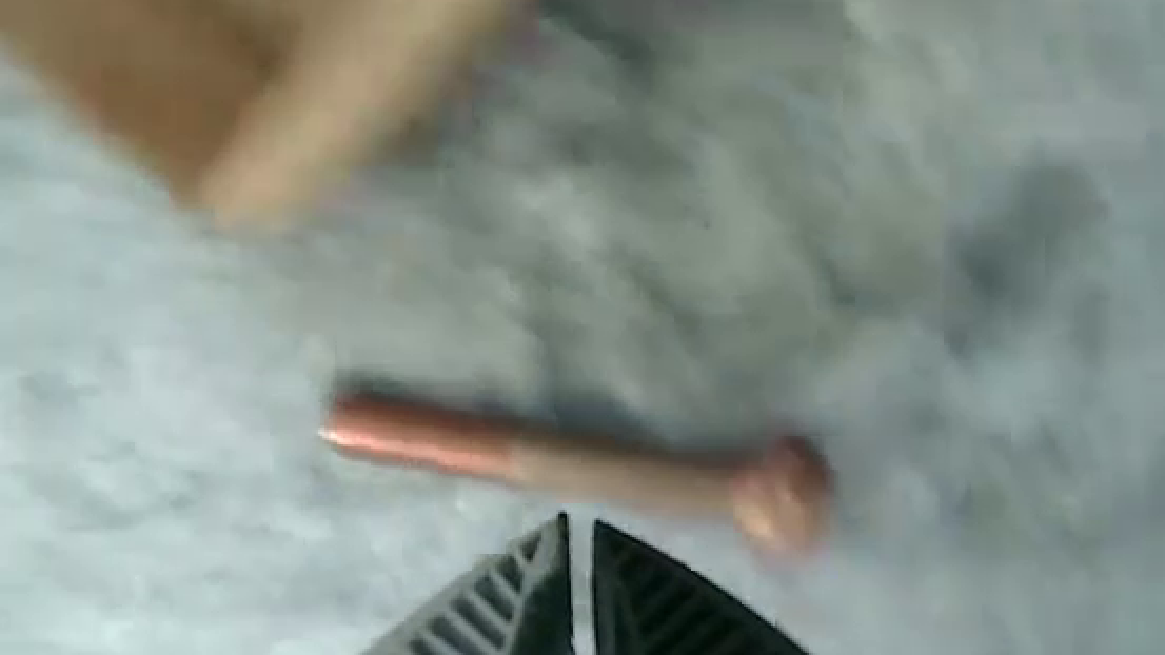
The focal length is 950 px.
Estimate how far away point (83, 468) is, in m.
0.15
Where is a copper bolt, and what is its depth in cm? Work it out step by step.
Pixel: (774, 493)
Endpoints: (340, 450), (828, 499)
Apparent size = sqrt((828 - 340)**2 + (499 - 450)**2) = 490 px
True size ~ 7.5 cm
Distance = focal length * true size / apparent size = 950 * 7.5 / 490 = 14.5 cm
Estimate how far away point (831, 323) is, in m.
0.14
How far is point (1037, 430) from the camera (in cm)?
14.4
